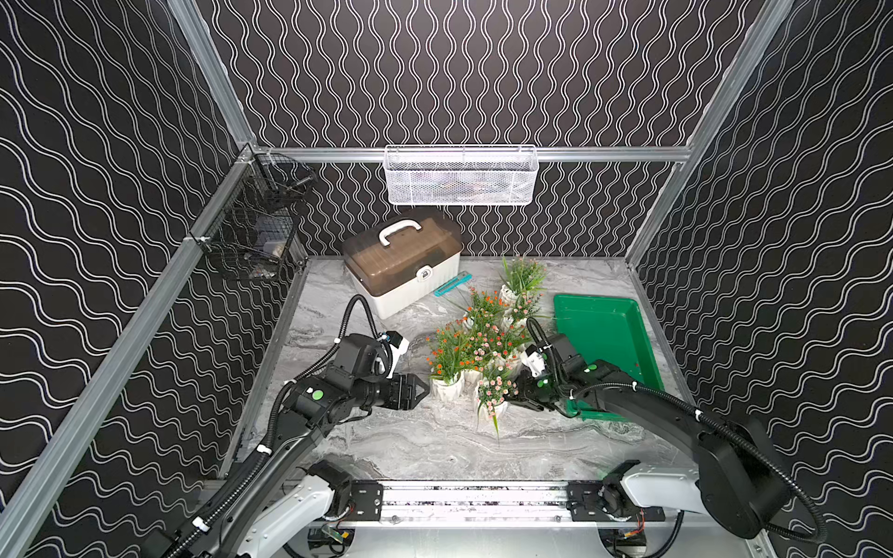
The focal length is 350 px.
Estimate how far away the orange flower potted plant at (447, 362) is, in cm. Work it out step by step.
True size ≈ 19.1 cm
Endpoints: (447, 324), (447, 401)
Apparent size = 401 − 324 = 77 px
Distance from the camera = focal length × true size / apparent size = 350 × 19.1 / 77 = 86.8 cm
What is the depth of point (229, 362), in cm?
86.8
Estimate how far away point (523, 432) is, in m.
0.858
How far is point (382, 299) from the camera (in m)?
0.957
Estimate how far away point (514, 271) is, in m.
1.031
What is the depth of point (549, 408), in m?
0.771
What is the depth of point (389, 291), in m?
0.957
